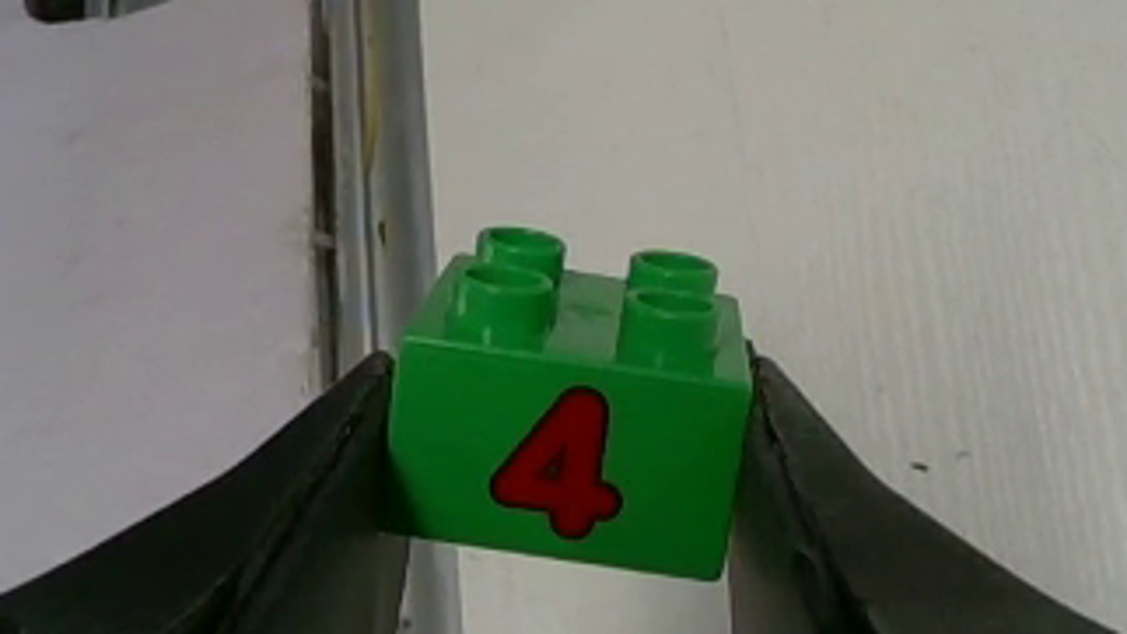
the green lego aperture needed: 1.2 in
